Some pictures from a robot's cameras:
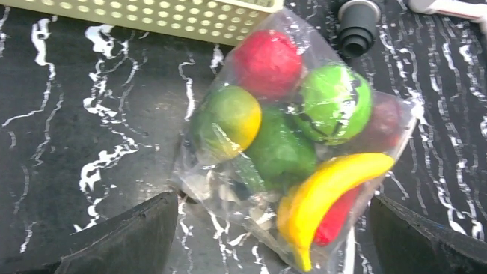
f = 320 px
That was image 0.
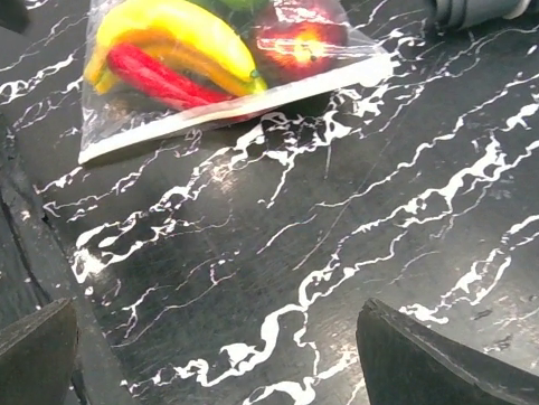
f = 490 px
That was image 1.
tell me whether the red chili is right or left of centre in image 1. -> left
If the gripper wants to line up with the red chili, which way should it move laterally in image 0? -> right
